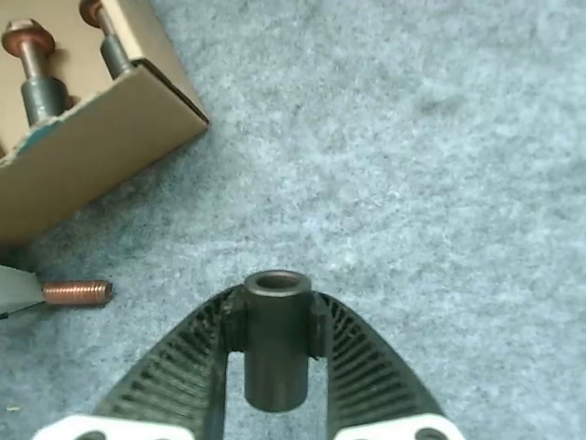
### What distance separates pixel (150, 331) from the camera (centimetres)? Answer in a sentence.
Pixel (150, 331) is at a depth of 16.7 centimetres.

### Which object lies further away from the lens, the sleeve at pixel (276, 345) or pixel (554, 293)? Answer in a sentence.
Ranking the sleeve at pixel (276, 345) and pixel (554, 293) by depth, the farther comes out as pixel (554, 293).

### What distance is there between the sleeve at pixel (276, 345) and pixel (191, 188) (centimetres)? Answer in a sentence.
Measured point to point, the sleeve at pixel (276, 345) and pixel (191, 188) are 8.6 centimetres apart.

